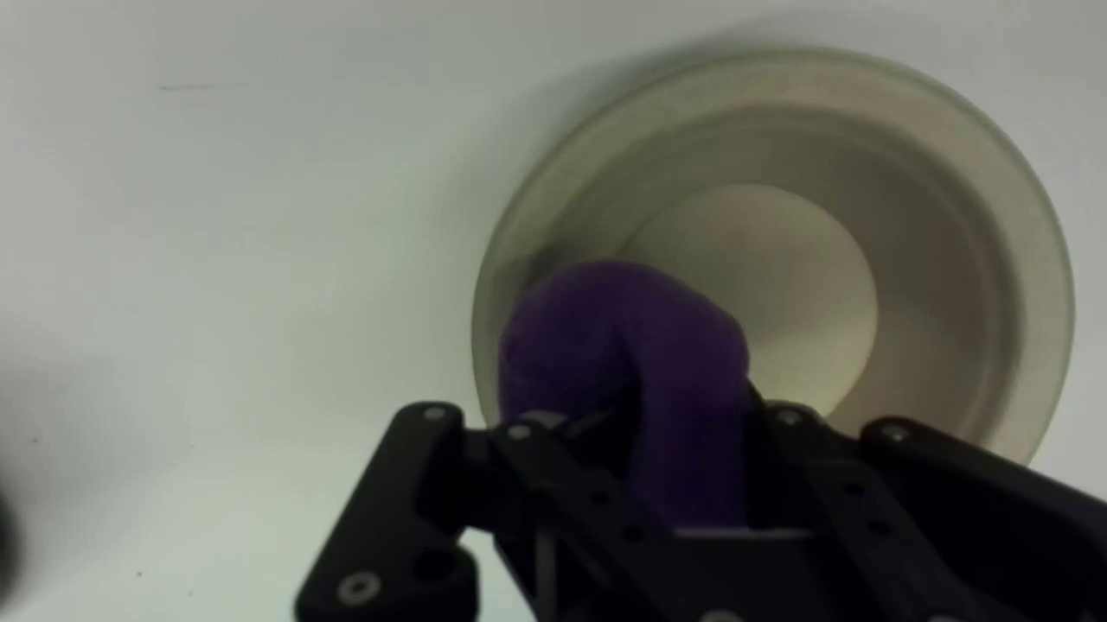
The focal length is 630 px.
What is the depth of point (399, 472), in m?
0.108
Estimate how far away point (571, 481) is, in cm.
10.5
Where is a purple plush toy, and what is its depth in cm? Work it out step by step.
Location: (612, 333)
Endpoints: (519, 304), (741, 445)
Size in pixels = sqrt((741 - 519)^2 + (445 - 304)^2) = 263 px
True size: about 6.3 cm
Distance = focal length * true size / size in pixels = 630 * 6.3 / 263 = 15.1 cm
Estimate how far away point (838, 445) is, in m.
0.118
